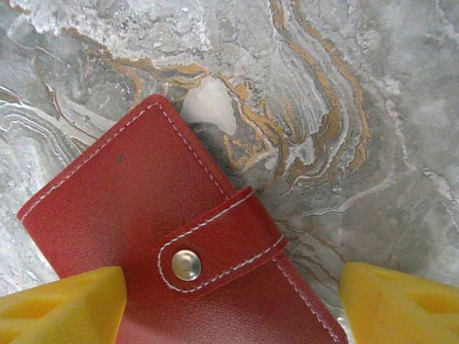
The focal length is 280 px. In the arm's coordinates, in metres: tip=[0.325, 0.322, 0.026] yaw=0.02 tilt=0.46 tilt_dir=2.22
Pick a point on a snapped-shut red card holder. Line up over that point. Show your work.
Snapped-shut red card holder: at (136, 215)
Where the gripper would land: (233, 278)
Error right in the picture ≈ -0.033 m
Error up in the picture ≈ 0.021 m
Picture right, in the arm's axes = (cos(yaw), sin(yaw)) = (cos(0.02), sin(0.02)) = (1.000, 0.020)
Picture up, in the arm's axes = (-sin(yaw), cos(yaw)) = (-0.020, 1.000)
Move = error right × picture right + error up × picture up = -0.033 × (1.000, 0.020) + 0.021 × (-0.020, 1.000) = (-0.033, 0.020) m
Target = tip + move = (0.325, 0.322) + (-0.033, 0.020) = (0.292, 0.342) m
Length of the move = √((-0.033)² + 0.020²) = 0.039 m
Lined up before the move (within 0.02 m)? 0.039 ≥ 0.02, so no
